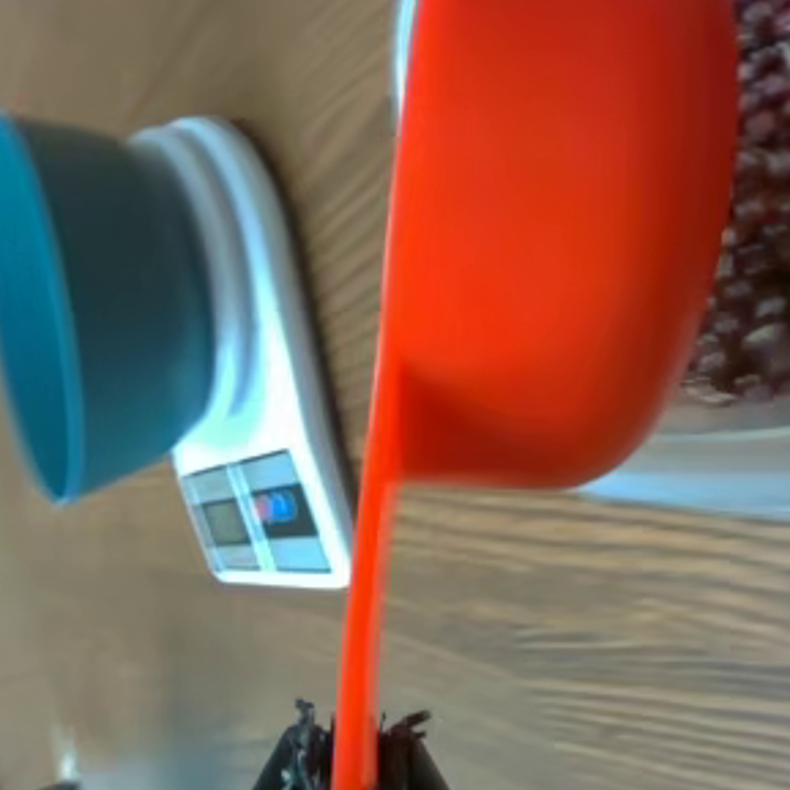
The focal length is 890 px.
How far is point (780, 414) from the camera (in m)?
0.155
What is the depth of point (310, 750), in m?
0.084
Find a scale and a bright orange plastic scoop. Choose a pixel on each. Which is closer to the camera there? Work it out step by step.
Scale: at (255, 457), depth ≈ 39.8 cm
Bright orange plastic scoop: at (572, 99), depth ≈ 8.8 cm
Depths: 8.8 < 39.8
Closer to the camera: bright orange plastic scoop
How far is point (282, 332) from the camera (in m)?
0.359
